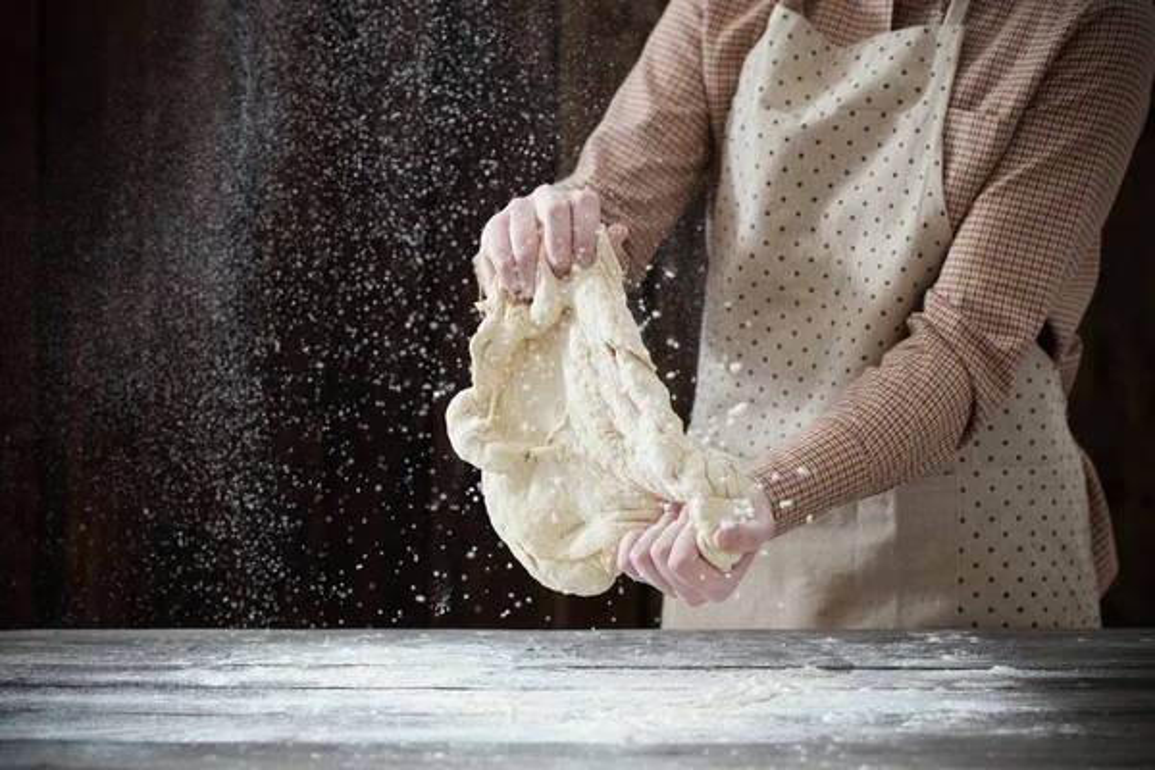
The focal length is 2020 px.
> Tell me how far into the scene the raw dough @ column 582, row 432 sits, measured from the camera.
About 4.3ft
